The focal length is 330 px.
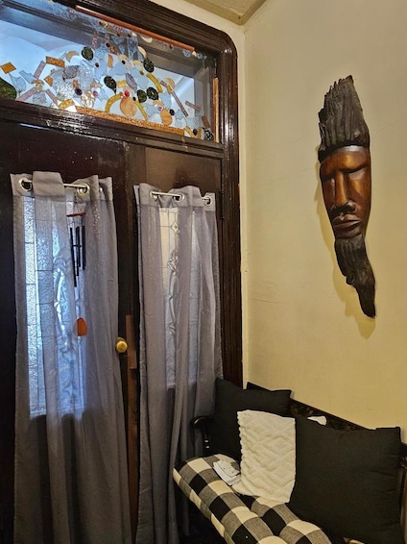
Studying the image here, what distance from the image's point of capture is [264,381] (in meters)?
1.99

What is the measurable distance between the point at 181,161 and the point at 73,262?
0.84 metres

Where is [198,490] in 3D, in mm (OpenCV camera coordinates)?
(-28, 1023, 1521)

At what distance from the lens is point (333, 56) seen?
1611 mm

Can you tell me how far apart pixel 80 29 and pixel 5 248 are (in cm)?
120

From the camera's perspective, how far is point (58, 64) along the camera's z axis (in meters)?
1.65

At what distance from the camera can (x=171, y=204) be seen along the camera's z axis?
1.81 metres

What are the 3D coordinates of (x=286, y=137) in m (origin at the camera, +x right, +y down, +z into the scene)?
(0.45, -0.72, 1.87)

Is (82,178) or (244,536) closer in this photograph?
(244,536)

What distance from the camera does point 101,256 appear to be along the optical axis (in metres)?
1.57

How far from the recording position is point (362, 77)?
1488mm

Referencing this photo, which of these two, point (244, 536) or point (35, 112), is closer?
point (244, 536)

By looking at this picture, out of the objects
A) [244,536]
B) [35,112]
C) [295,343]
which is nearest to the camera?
[244,536]

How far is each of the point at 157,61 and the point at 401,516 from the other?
98.3 inches

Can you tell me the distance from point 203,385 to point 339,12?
1948 mm

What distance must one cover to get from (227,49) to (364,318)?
1.79m

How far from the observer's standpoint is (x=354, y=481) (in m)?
1.27

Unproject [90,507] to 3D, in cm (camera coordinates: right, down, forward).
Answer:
(-52, 109, 147)

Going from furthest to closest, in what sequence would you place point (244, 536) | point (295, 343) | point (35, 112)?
point (295, 343), point (35, 112), point (244, 536)

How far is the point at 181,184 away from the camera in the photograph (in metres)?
1.90

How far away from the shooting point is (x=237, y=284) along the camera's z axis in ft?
6.87

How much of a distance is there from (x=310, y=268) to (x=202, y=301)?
0.61 m

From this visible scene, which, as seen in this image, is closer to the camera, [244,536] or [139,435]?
[244,536]
